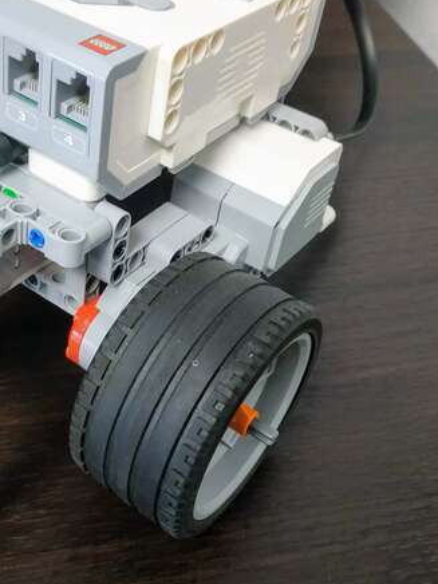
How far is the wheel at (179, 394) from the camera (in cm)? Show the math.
Edges: (270, 282), (126, 504)
Actual size ≈ 7.1 cm
Size in the image = √((270 - 126)² + (504 - 282)²) = 265 px
Focal length ≈ 740 px
Depth = focal length × actual size / size in the image = 740 × 7.1 / 265 = 19.8 cm
